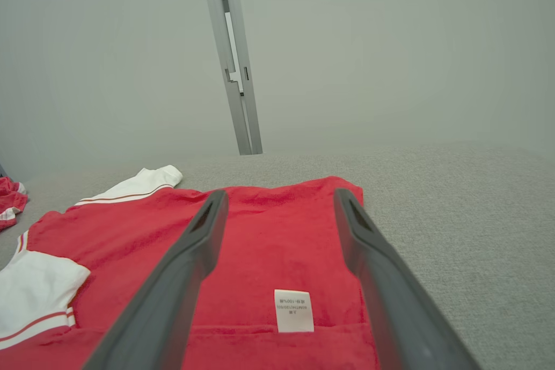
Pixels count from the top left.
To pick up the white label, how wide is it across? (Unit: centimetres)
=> 2.6
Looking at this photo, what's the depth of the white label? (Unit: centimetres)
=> 18.9
